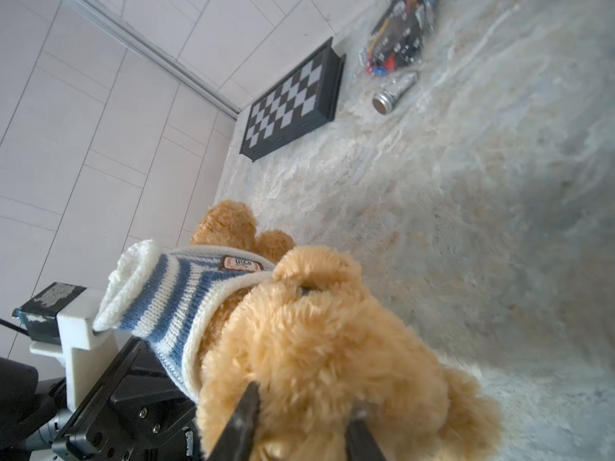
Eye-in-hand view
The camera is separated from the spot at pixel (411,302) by 0.257 meters.
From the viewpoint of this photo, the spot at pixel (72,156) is 0.585 meters away.
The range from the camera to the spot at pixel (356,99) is 0.418 meters.
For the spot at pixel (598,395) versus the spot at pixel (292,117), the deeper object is the spot at pixel (292,117).
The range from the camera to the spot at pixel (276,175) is 0.519 meters.
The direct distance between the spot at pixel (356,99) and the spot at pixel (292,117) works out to 0.113 meters.
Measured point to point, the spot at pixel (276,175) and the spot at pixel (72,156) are 0.496 meters apart.
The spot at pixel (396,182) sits 0.315 meters from the camera.
